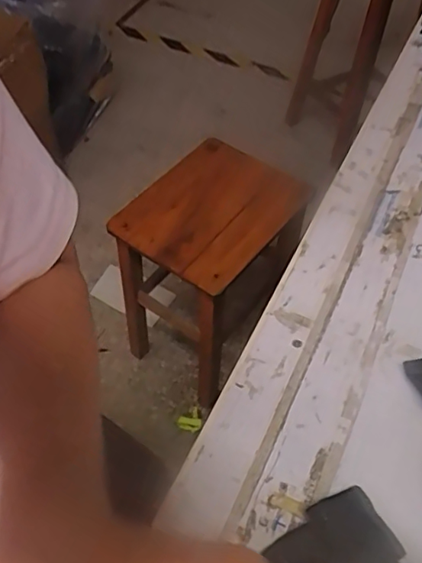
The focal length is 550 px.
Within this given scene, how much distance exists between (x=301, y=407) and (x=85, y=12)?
174.5 cm

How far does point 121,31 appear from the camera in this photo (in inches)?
98.61

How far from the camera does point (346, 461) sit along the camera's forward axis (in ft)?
1.281

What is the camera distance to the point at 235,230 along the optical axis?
95.7cm

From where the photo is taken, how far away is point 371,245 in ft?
1.740

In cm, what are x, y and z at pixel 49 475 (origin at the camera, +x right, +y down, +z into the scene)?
(-6.1, 7.4, 20.1)

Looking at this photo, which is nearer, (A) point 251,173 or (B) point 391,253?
(B) point 391,253

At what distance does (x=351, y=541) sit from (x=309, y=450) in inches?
2.66

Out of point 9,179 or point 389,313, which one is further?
point 389,313

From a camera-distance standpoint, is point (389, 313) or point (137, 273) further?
point (137, 273)

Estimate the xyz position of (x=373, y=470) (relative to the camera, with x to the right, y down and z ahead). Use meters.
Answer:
(0.116, 0.135, 0.385)

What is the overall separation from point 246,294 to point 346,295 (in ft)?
2.758

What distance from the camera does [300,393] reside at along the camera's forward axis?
425 mm

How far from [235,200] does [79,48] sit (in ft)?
3.800

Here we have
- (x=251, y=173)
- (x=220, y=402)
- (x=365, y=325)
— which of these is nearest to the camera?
(x=220, y=402)

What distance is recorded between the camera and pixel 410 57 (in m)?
0.770

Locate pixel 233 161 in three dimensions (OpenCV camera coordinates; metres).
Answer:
(0.043, -0.231, 1.086)

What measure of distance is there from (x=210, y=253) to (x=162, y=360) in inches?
19.47

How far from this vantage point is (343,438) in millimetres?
404

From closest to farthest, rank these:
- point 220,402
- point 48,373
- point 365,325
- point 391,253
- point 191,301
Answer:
point 48,373 < point 220,402 < point 365,325 < point 391,253 < point 191,301

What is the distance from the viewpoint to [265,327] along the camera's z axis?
46.7 centimetres

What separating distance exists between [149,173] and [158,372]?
78.6 centimetres

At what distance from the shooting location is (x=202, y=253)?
0.929m
